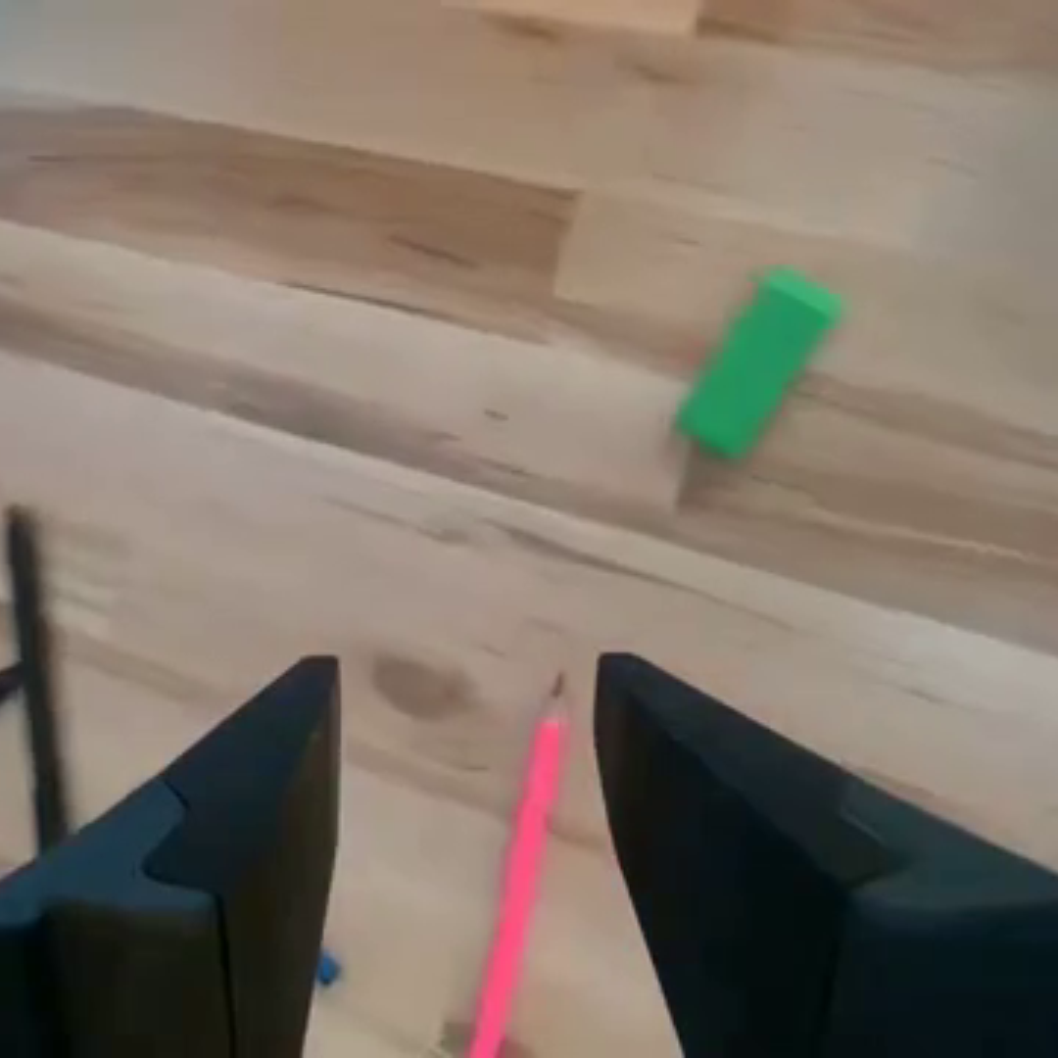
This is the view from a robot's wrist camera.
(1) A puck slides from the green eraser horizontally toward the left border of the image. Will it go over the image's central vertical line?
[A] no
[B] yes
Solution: B
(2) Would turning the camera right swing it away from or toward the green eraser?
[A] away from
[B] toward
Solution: B
